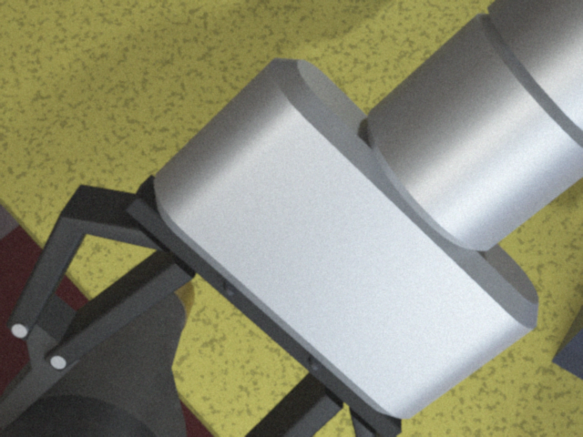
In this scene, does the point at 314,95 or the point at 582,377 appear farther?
the point at 582,377

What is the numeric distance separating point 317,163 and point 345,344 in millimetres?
56

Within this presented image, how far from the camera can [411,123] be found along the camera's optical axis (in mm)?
257

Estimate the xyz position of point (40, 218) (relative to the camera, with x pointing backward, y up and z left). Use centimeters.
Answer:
(-71.0, 0.0, 17.5)

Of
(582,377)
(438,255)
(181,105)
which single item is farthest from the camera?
(181,105)

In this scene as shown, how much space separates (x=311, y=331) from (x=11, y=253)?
53.94 inches

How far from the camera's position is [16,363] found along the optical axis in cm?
151.6

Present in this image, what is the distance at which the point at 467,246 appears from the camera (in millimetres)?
265

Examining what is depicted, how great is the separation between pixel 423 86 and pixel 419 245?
43 millimetres

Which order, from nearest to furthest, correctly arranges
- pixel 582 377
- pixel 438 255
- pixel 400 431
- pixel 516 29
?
pixel 516 29
pixel 438 255
pixel 400 431
pixel 582 377

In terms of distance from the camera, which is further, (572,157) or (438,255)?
(438,255)

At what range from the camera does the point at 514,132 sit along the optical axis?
24.5cm

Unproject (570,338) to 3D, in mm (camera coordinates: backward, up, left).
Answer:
(-642, -75, -176)

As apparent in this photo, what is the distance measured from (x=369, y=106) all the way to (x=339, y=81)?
3.1cm

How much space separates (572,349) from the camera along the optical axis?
642 millimetres

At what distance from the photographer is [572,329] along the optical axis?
664 millimetres

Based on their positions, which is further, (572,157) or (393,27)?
(393,27)

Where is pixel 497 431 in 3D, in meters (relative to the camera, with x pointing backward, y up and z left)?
(-0.658, -0.138, -0.133)

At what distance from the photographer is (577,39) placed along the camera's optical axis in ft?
0.776

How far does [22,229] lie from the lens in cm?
160.2

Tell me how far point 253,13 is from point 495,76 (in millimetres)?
557

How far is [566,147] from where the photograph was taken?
24.7 cm
